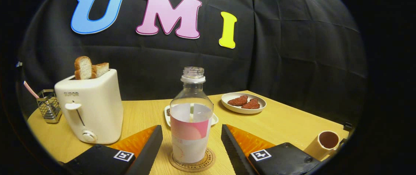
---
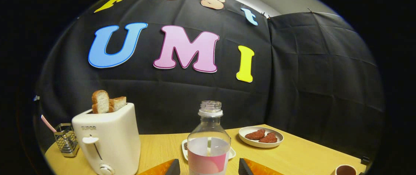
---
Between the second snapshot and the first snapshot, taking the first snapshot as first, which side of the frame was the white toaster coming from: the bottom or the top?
the top
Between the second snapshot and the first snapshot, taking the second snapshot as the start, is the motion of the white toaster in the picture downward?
no
